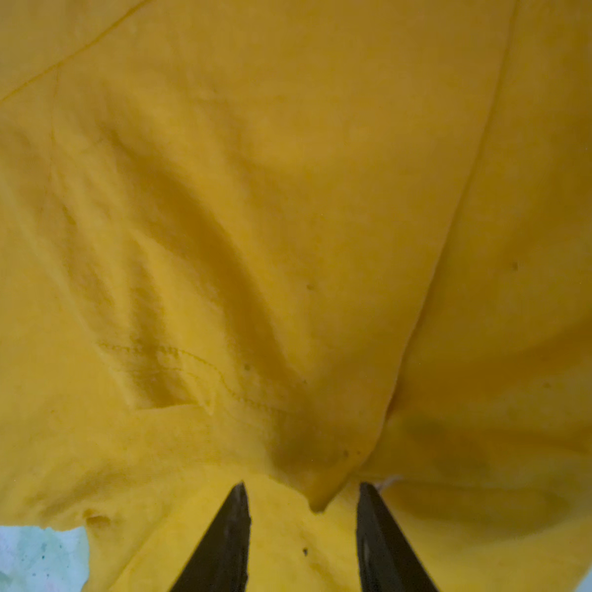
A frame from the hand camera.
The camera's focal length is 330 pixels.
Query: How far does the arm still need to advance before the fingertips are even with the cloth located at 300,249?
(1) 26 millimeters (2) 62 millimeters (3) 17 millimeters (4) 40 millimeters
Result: (4) 40 millimeters
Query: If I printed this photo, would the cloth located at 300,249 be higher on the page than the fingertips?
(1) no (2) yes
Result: (2) yes
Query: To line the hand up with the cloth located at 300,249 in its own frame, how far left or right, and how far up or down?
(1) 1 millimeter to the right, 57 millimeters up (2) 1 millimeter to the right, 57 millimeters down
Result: (1) 1 millimeter to the right, 57 millimeters up
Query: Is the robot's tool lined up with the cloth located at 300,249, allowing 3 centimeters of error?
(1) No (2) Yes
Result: (1) No
